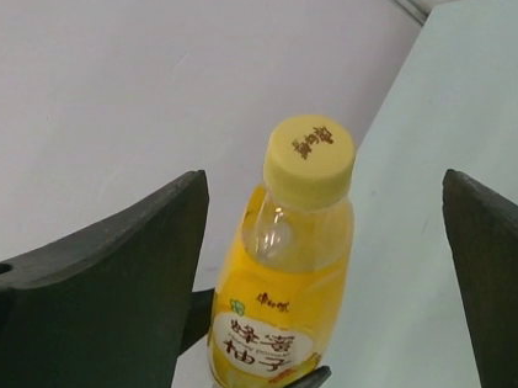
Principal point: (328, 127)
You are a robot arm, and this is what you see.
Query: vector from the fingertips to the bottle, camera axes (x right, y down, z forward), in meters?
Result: (-0.018, 0.048, 0.043)
